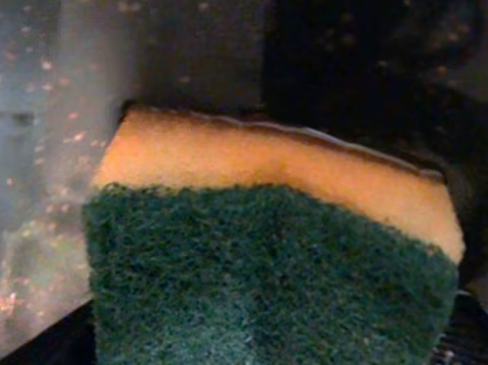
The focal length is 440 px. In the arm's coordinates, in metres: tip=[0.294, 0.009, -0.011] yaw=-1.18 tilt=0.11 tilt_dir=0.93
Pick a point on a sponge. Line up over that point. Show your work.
Sponge: at (267, 275)
Where the gripper would land: (278, 309)
Gap right in the image ≈ -0.001 m
Gap up in the image ≈ 0.023 m
Image right, in the arm's axes = (cos(yaw), sin(yaw)) = (cos(-1.18), sin(-1.18)) = (0.381, -0.925)
Image up, in the arm's axes = (-sin(yaw), cos(yaw)) = (0.925, 0.381)
Move = gap right × image right + gap up × image up = -0.001 × (0.381, -0.925) + 0.023 × (0.925, 0.381) = (0.021, 0.010) m
Target = tip + move = (0.294, 0.009) + (0.021, 0.010) = (0.315, 0.019) m
Distance to move = √(0.021² + 0.010²) = 0.023 m
Lined up before the move (within 0.02 m)? 0.023 ≥ 0.02, so no
